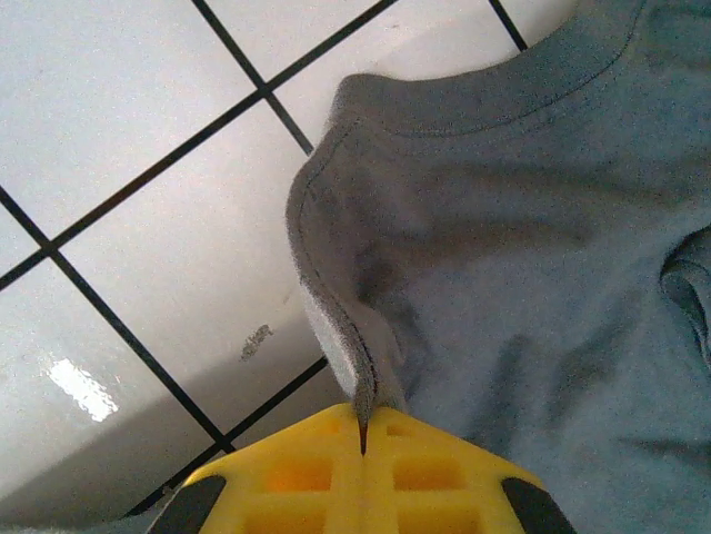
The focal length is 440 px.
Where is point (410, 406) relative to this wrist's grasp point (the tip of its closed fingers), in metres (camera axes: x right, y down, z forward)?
(0.022, 0.021, 0.083)

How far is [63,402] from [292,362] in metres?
0.088

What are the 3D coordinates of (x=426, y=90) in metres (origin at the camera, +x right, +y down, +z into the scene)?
(0.030, -0.073, 0.179)

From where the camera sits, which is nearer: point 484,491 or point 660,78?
point 484,491

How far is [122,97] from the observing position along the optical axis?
0.162 meters

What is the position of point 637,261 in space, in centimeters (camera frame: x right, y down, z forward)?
(12.5, -0.3, 19.2)

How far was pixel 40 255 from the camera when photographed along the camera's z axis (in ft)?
0.530

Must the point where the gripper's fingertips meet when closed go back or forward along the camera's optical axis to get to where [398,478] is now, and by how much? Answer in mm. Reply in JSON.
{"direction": "back", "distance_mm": 24}

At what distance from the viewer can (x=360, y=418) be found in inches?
3.29

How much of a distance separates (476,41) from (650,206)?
104 mm

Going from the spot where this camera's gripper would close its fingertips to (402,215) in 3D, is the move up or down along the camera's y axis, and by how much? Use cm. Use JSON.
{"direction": "up", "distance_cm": 5.6}

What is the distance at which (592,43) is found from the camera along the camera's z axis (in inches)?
7.27

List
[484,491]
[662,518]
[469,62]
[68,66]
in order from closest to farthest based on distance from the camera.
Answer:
1. [484,491]
2. [68,66]
3. [469,62]
4. [662,518]

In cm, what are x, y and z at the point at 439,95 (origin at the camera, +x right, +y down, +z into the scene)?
(3.5, -7.1, 18.0)

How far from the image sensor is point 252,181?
172 millimetres

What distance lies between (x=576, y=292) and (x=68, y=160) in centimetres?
20.9

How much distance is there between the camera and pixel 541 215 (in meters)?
0.185

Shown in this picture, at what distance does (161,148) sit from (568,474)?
0.218 meters

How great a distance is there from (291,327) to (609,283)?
13.8 centimetres

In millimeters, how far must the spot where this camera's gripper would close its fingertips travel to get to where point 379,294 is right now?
83

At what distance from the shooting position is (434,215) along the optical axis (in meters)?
0.181

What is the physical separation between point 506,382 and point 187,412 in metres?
0.133

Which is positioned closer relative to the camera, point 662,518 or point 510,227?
point 510,227

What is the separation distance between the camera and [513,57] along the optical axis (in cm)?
18.4

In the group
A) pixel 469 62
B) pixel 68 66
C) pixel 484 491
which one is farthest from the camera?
pixel 469 62

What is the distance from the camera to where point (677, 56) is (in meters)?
0.193
